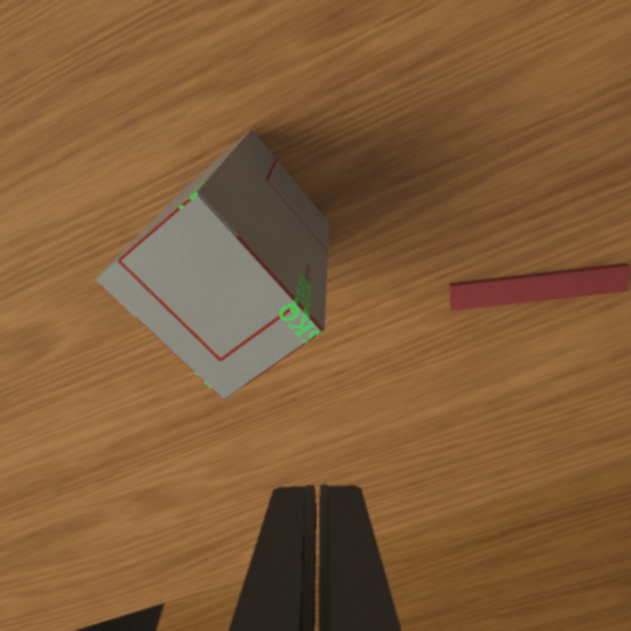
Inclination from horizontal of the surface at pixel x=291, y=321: 0 deg
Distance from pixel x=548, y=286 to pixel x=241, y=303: 0.166 m
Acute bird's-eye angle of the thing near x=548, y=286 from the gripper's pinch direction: 6 deg
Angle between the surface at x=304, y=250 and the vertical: 0 deg
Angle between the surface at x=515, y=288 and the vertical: 90 deg
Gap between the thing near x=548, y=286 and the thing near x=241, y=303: 0.064 m
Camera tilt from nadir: 27 deg
